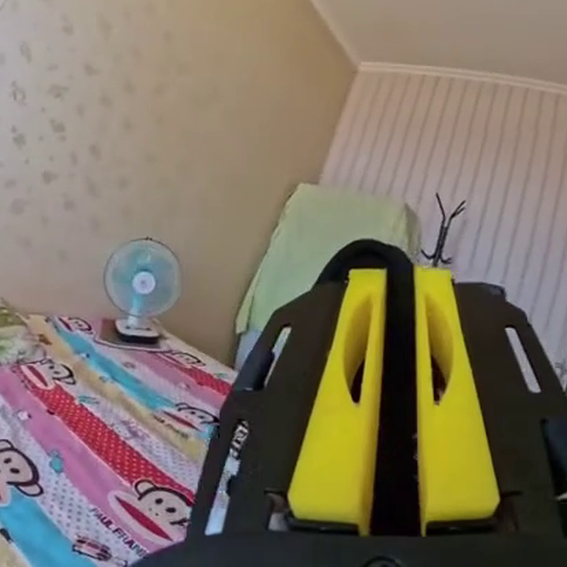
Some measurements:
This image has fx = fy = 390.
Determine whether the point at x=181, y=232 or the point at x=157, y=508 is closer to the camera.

the point at x=157, y=508

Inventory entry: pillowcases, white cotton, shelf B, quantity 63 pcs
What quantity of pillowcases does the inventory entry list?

63 pcs

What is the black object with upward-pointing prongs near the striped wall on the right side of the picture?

A coat rack

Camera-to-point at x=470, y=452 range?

0.06 m

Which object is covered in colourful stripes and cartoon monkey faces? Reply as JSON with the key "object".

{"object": "bedspread"}

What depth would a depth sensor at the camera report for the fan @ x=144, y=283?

1.86 m

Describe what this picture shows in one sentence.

A black and yellow gripper is held up in a bedroom with patterned wallpaper, where a small electric fan stands on a bed with a colourful monkey-print cover and something draped in pale green cloth stands behind.

